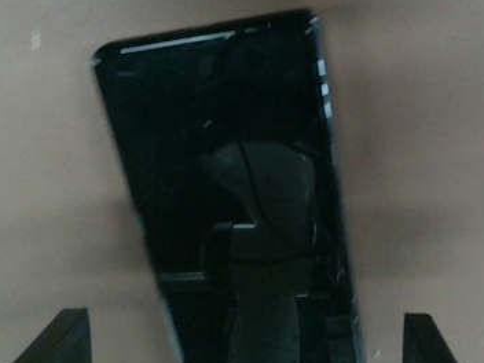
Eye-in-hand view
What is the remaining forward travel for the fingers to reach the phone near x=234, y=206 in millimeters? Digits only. 20
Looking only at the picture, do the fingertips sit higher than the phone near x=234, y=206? No
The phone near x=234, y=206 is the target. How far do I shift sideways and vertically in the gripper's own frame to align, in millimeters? 7 left, 32 up
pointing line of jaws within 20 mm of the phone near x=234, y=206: No
